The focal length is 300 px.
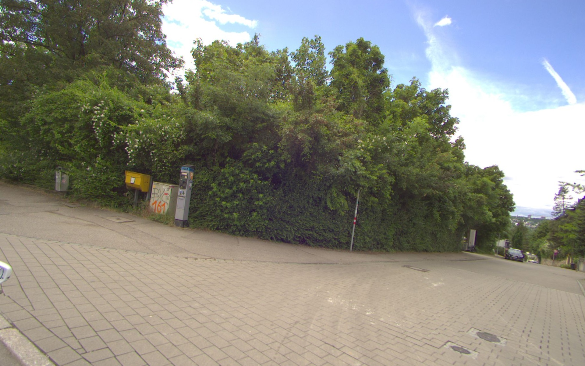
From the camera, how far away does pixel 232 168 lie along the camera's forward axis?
30.9 ft

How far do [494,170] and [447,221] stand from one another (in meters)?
24.1

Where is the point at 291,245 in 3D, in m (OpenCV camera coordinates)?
(-0.07, 1.76, 10.15)

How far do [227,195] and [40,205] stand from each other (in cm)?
610

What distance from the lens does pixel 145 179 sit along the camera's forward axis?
33.5ft

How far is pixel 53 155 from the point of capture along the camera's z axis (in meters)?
12.5

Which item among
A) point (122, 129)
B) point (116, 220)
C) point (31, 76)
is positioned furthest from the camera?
point (31, 76)

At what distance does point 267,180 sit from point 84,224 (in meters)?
5.80

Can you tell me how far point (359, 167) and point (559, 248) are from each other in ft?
255

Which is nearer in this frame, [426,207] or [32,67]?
[32,67]

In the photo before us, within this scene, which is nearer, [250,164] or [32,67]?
[250,164]

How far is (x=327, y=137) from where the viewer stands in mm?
9580

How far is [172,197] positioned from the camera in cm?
974

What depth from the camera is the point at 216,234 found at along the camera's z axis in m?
9.40

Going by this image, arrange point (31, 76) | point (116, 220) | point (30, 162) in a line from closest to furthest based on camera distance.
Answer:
point (116, 220), point (30, 162), point (31, 76)

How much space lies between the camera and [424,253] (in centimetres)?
1845

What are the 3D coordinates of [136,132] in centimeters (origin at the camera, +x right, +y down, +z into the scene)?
(-549, -197, 1053)

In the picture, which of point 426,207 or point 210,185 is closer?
point 210,185

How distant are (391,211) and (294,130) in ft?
26.7

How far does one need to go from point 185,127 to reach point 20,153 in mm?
10168

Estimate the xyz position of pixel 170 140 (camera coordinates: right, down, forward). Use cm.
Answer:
(-400, -159, 976)

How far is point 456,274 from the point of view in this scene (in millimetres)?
11107

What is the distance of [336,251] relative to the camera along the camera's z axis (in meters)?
10.9
